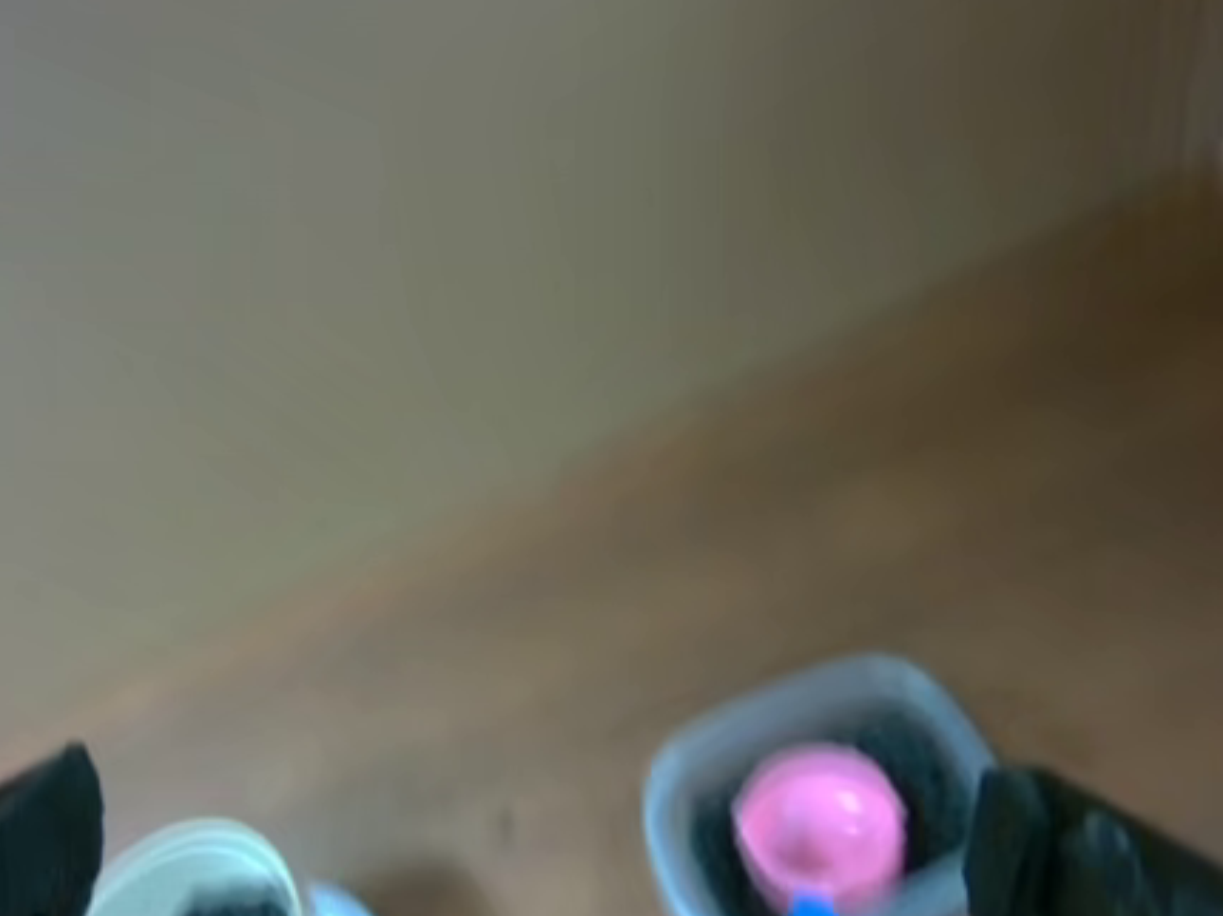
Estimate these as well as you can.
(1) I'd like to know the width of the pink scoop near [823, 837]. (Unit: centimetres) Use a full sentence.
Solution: The true width of the pink scoop near [823, 837] is 7.7cm.
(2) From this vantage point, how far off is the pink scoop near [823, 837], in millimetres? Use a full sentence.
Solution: The pink scoop near [823, 837] lies at roughly 443mm from the camera.
